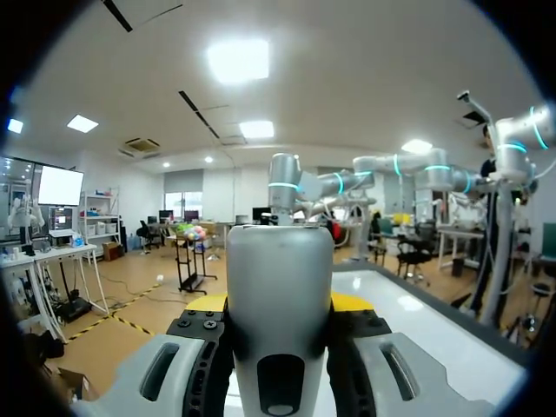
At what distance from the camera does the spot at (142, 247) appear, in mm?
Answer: The camera is 4294 mm from the spot at (142, 247).
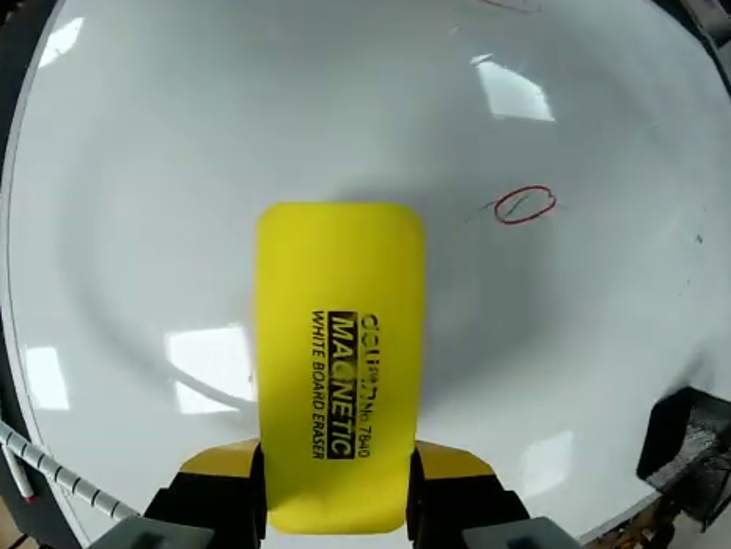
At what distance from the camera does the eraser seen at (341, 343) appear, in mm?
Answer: The camera is 84 mm from the eraser seen at (341, 343).
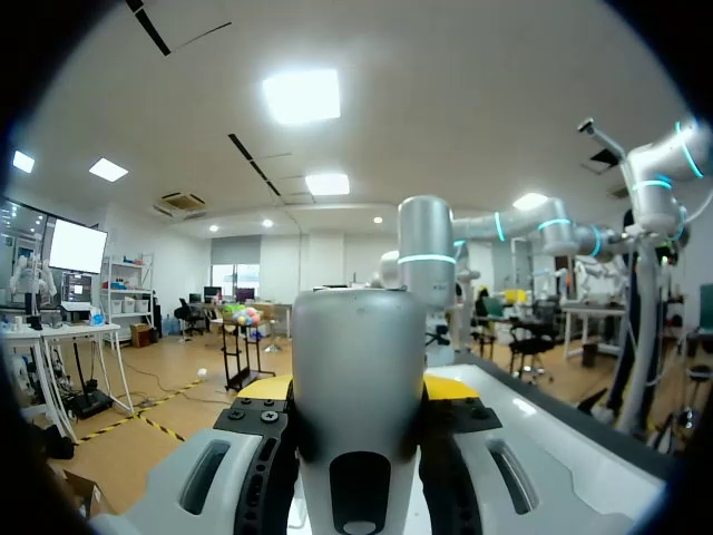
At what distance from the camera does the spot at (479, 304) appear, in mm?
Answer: The camera is 2667 mm from the spot at (479, 304).
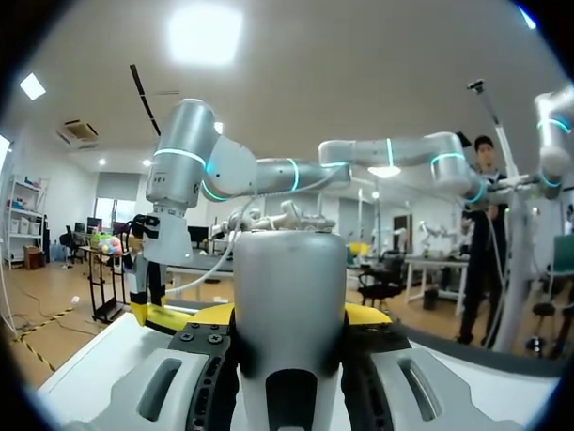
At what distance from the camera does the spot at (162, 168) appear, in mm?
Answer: The camera is 261 mm from the spot at (162, 168).
